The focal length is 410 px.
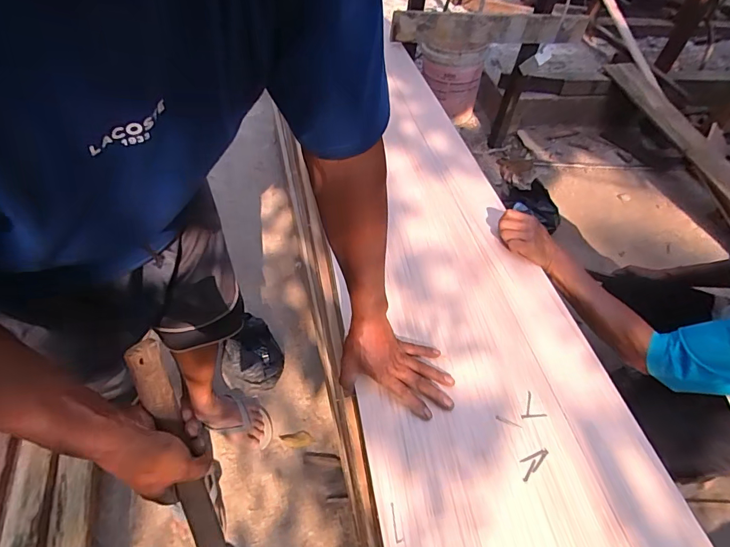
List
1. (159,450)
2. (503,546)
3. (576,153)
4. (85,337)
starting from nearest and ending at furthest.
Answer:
(159,450) → (503,546) → (85,337) → (576,153)

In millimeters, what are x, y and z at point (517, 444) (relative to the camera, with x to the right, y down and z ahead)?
(213, 238, 566)

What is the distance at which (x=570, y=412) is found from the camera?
1.979 feet

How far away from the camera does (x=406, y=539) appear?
483mm

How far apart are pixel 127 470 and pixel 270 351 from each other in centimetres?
81.0

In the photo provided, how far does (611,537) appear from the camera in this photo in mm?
500

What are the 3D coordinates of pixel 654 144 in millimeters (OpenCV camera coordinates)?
(1528, -681, 2162)

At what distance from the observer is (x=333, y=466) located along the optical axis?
1056mm

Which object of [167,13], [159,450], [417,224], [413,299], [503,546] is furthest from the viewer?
[417,224]

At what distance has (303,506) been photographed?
99.6 cm

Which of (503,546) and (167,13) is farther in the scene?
(503,546)

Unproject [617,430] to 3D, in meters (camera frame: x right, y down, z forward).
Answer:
(0.366, 0.227, 0.587)

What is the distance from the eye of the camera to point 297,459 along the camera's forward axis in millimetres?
1059

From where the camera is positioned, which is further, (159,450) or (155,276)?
(155,276)

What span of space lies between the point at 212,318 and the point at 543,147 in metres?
1.925

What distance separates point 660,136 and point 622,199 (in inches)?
22.13

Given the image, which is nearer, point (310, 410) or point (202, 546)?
point (202, 546)

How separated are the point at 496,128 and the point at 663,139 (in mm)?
904

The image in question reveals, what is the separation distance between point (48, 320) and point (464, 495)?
22.35 inches

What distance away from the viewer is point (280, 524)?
972mm

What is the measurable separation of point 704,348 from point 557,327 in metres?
0.255

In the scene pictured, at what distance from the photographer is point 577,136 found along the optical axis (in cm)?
215.4

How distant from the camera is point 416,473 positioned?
0.535m
